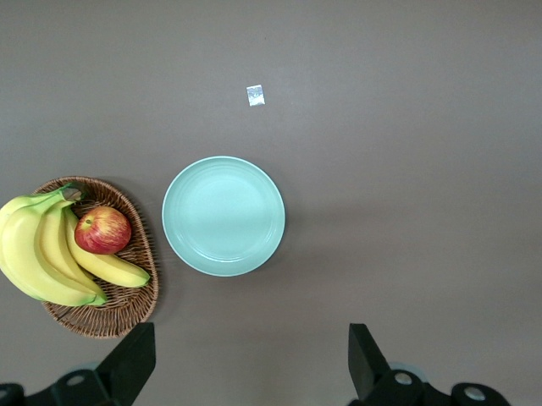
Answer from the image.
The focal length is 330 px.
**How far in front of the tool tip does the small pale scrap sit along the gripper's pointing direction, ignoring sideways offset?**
Around 37.1 cm.

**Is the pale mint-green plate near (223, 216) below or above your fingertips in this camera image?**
Above.

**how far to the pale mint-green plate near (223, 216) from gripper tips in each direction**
7.3 cm left, 1.3 cm up, 38.4 cm forward.

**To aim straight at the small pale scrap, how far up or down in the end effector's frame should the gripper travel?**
20.6 cm up.

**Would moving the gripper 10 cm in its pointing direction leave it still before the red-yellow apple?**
Yes.

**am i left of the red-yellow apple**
No.

